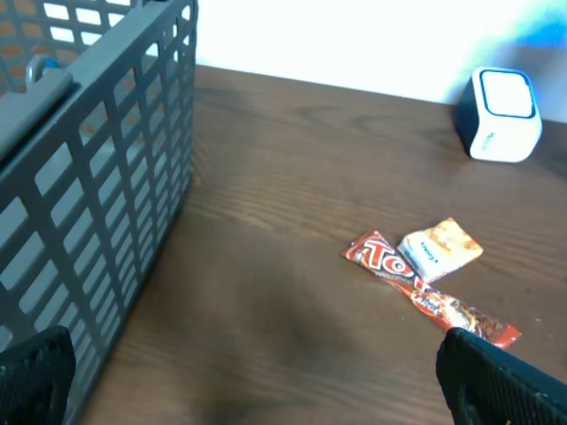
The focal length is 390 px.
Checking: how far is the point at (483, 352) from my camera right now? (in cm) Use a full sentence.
The point at (483, 352) sits 8.2 cm from the camera.
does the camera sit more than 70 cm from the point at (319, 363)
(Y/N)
N
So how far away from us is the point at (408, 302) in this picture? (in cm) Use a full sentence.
The z-distance from the camera to the point at (408, 302) is 41.0 cm.
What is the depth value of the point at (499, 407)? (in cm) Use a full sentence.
Relative to the camera, the point at (499, 407) sits at a depth of 7.8 cm.
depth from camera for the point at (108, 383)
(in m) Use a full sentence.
The point at (108, 383) sits 0.323 m from the camera.
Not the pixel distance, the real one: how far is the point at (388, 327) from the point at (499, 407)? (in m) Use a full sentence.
distance from the point at (388, 327) to the point at (499, 407) is roughly 0.327 m
